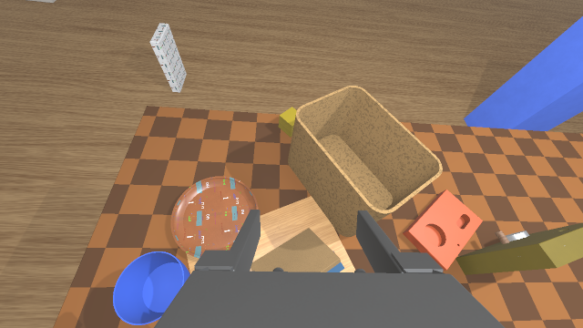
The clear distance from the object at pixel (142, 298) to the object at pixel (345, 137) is 24.0 centimetres.
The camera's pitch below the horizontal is 60°.
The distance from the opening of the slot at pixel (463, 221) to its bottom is 1.4 centimetres.
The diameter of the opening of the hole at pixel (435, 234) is 4.2 centimetres.
